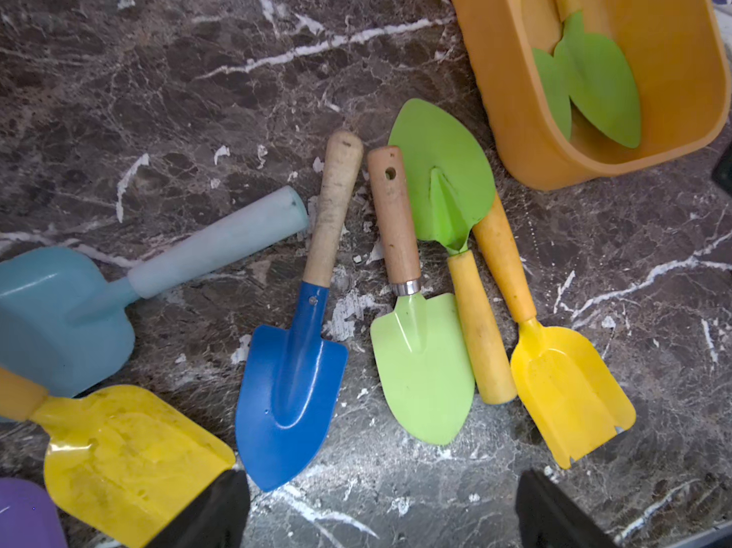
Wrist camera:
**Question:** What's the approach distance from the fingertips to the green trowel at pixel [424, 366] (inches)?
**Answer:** 4.9 in ahead.

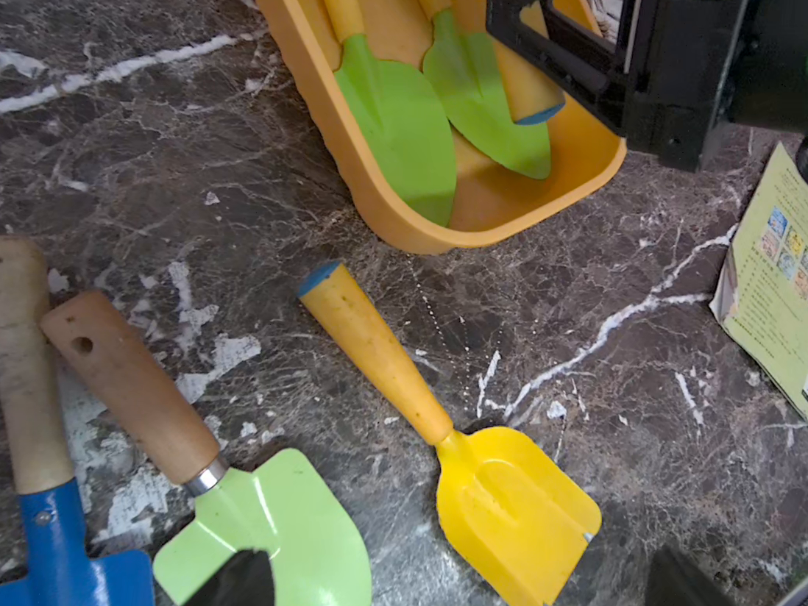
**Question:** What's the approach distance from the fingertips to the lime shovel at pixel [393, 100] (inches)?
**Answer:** 9.3 in ahead.

